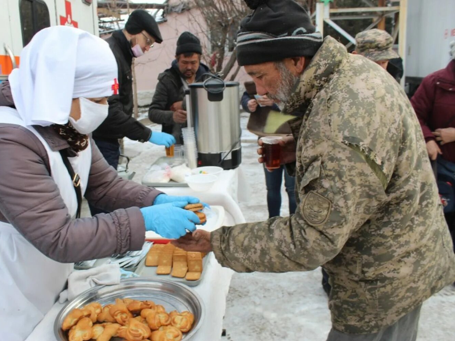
Q: Depth of the blue latex glove located at (x=169, y=219) from the viewer? Roughly is fine. Reply in plain English.
A: The range from the camera to the blue latex glove located at (x=169, y=219) is 1.9 metres.
Q: Say whether the dark trousers located at (x=110, y=158) is located less than 2 metres from the camera that shot this.
A: Nope.
Q: Report the depth difference of the camouflage bucket hat located at (x=375, y=45) with respect to the metal tray located at (x=169, y=277). Roughly is fine. Reply in plain English.
A: With the metal tray located at (x=169, y=277) set to zero depth, the camouflage bucket hat located at (x=375, y=45) sits at 1.3 metres.
Q: Give me the direct distance from the camouflage bucket hat located at (x=375, y=45) to the stainless steel tea urn located at (x=217, y=122). Roughly is fine. Reply in plain English.
A: The distance from the camouflage bucket hat located at (x=375, y=45) to the stainless steel tea urn located at (x=217, y=122) is 1.0 metres.
Q: Of the white napkin and the stainless steel tea urn, which lies nearer to the camera? Reply in plain English.
A: Of the white napkin and the stainless steel tea urn, the camera is closer to the white napkin.
Q: What depth does the camera see the spot at (x=193, y=242) at? Roughly is fine. Reply in plain English.
A: The spot at (x=193, y=242) appears at a camera distance of 1.9 metres.
